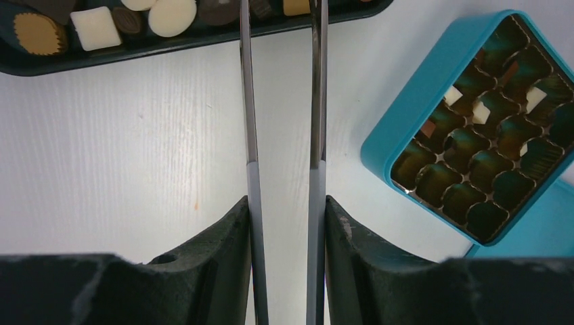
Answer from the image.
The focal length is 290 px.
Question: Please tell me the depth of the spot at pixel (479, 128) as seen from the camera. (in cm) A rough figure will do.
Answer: 29 cm

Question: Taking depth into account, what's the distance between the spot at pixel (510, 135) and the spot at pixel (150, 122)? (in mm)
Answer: 360 mm

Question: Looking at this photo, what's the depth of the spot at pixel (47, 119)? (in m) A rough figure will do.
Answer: 0.25 m

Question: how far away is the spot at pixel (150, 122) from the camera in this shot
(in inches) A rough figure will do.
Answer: 10 in

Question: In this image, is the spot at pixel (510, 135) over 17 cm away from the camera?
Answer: yes

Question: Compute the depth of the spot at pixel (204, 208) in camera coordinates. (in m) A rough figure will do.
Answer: 0.30 m

